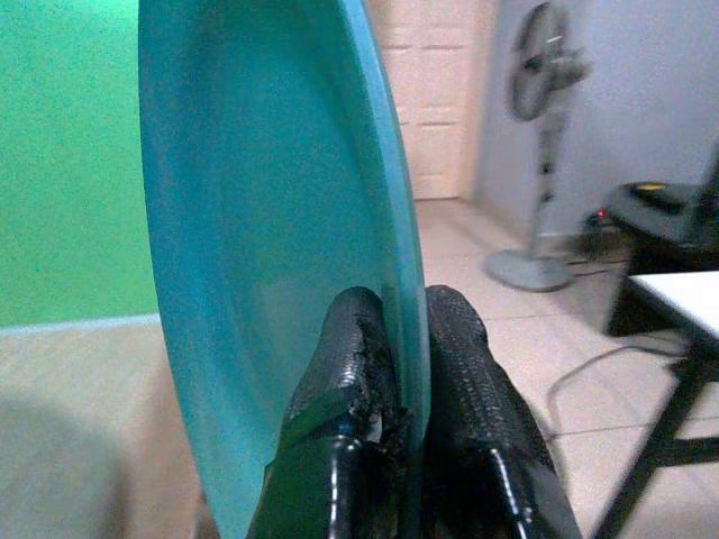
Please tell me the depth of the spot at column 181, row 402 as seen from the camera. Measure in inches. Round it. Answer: Close to 8 in.
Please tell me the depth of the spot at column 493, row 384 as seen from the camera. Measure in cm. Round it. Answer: I'd estimate 6 cm.
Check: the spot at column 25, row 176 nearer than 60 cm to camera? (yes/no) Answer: Yes
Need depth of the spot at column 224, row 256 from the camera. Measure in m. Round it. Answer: 0.20 m.
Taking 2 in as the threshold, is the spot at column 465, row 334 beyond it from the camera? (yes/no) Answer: Yes
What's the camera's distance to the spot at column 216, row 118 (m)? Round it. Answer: Somewhere near 0.17 m.
